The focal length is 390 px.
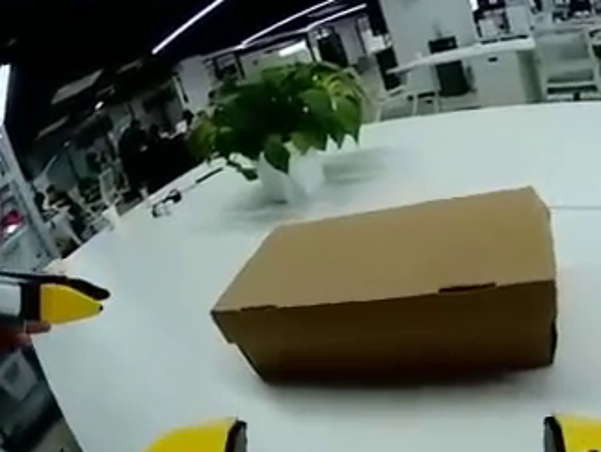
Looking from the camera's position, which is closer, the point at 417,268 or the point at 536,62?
the point at 417,268

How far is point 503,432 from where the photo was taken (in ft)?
0.73

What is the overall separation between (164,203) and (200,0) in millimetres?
4833

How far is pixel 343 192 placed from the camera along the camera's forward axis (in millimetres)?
774

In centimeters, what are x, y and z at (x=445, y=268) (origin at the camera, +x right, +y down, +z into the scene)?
(10.6, 3.1, 27.2)

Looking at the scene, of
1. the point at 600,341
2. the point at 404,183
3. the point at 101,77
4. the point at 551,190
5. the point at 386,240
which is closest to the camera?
the point at 600,341

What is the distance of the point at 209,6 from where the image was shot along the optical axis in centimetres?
497.7

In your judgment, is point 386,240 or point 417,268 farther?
point 386,240

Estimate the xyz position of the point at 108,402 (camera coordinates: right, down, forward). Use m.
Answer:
(-0.277, 0.229, 0.455)

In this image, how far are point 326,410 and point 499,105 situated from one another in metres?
3.15

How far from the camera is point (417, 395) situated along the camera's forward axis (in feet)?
0.95

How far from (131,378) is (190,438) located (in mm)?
475

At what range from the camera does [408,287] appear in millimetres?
271

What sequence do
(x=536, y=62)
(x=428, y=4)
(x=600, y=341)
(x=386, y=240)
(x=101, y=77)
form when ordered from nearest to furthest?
(x=600, y=341)
(x=386, y=240)
(x=536, y=62)
(x=428, y=4)
(x=101, y=77)

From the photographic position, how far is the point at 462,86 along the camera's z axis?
13.915 ft

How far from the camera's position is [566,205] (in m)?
0.43

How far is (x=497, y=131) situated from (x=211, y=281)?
675 millimetres

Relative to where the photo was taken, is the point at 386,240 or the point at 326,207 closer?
the point at 386,240

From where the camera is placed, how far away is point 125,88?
561.6 centimetres

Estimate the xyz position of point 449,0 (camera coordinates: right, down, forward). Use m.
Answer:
(1.903, -3.255, 4.622)

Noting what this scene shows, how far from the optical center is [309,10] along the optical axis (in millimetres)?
5498

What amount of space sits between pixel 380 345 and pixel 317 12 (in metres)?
6.21

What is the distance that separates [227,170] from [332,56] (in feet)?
15.83
